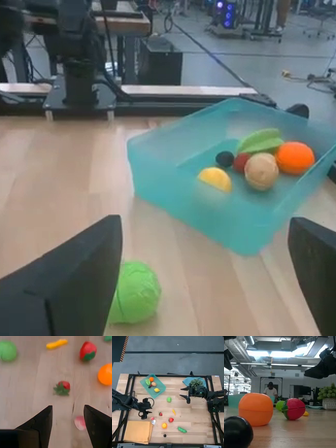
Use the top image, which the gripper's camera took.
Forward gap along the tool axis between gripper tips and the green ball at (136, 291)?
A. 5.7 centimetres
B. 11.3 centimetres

B

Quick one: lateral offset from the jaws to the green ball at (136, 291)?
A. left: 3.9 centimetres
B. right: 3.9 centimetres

A

